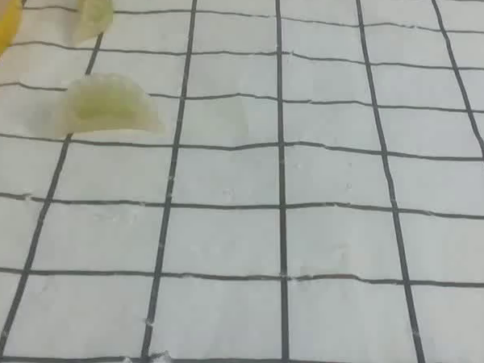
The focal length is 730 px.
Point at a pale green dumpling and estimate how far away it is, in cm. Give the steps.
Location: (104, 105)
Edges: (53, 106), (151, 101)
Apparent span = √((151 - 53)² + (106 - 101)²) = 98 px
True span ≈ 4.6 cm
Distance from the camera = focal length · true span / apparent span = 730 · 4.6 / 98 = 34.3 cm
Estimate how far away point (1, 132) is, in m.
0.334
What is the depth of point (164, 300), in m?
0.270
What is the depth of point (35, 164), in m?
0.320
